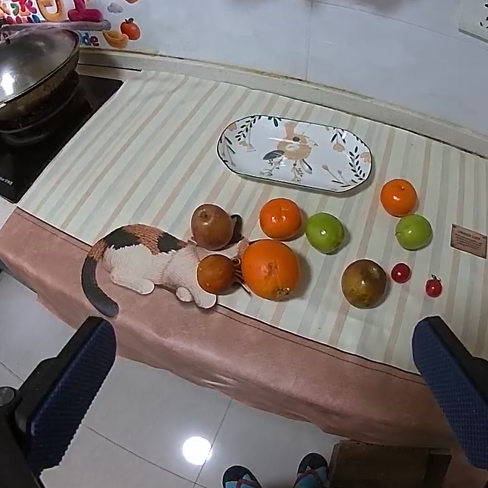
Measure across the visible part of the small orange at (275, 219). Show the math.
Actual size ≈ 6.3 cm
Opposite edges: (259, 219), (302, 219)
Size in the image = 302 - 259 = 43 px
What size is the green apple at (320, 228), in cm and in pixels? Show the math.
Actual size ≈ 6.1 cm
Opposite edges: (309, 217), (339, 246)
Size in the image = √((339 - 309)² + (246 - 217)²) = 42 px
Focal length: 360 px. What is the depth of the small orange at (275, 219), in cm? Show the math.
Distance from the camera = focal length · actual size / size in the image = 360 · 6.3 / 43 = 52.7 cm
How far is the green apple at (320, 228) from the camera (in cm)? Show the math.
Distance from the camera = focal length · actual size / size in the image = 360 · 6.1 / 42 = 52.3 cm
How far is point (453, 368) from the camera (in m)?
0.084
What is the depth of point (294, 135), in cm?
67.2
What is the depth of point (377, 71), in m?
0.636
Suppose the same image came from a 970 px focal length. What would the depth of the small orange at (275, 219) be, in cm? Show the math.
Distance from the camera = focal length · actual size / size in the image = 970 · 6.3 / 43 = 142.1 cm
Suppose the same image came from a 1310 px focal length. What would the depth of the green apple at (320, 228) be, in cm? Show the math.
Distance from the camera = focal length · actual size / size in the image = 1310 · 6.1 / 42 = 190.3 cm
